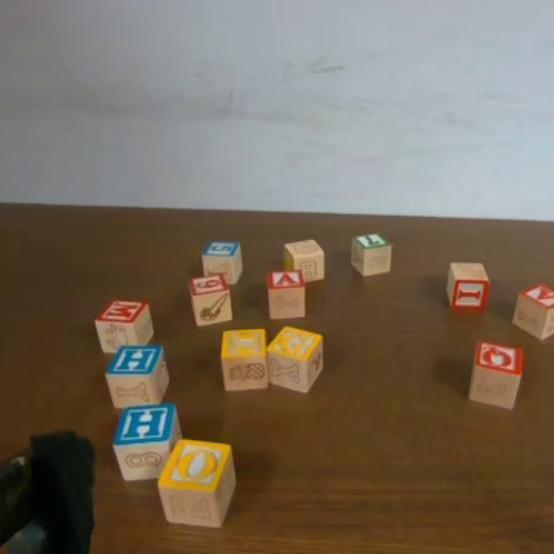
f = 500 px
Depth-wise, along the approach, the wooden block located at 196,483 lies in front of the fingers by 11.0 cm.
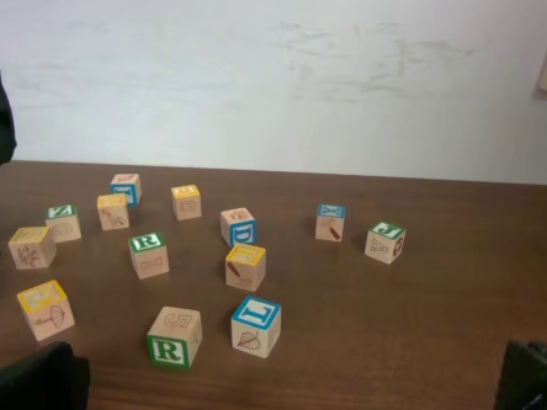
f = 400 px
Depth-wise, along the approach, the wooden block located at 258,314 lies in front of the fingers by 17.6 cm.
